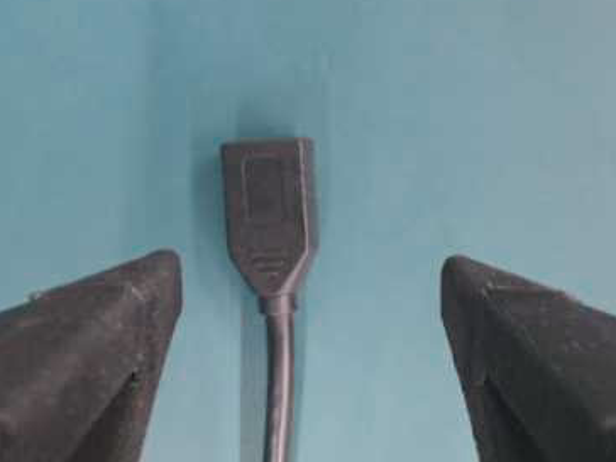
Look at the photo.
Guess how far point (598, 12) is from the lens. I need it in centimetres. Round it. 23
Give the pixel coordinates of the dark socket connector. (269, 217)
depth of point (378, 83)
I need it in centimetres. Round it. 23
